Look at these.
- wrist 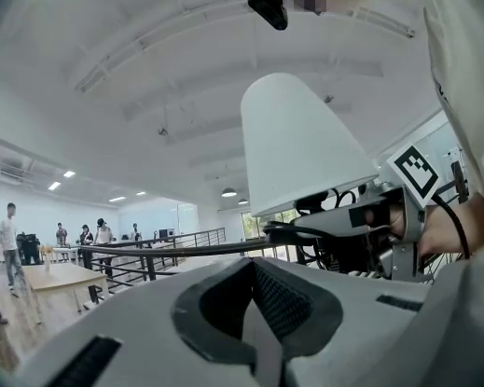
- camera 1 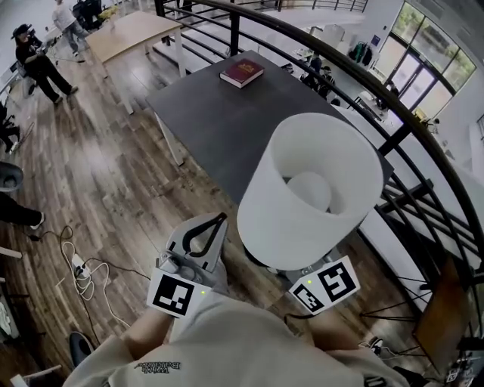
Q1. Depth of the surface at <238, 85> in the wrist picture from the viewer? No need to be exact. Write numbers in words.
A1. Two hundred forty-one centimetres

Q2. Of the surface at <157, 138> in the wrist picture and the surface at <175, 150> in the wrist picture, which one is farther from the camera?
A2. The surface at <175, 150> in the wrist picture

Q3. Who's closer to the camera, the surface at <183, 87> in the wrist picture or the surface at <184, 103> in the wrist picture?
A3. The surface at <183, 87> in the wrist picture

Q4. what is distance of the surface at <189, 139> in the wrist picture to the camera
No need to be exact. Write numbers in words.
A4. Three hundred eighty-seven centimetres

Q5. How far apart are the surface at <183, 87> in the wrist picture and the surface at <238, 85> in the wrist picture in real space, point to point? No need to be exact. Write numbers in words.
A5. One hundred seven centimetres

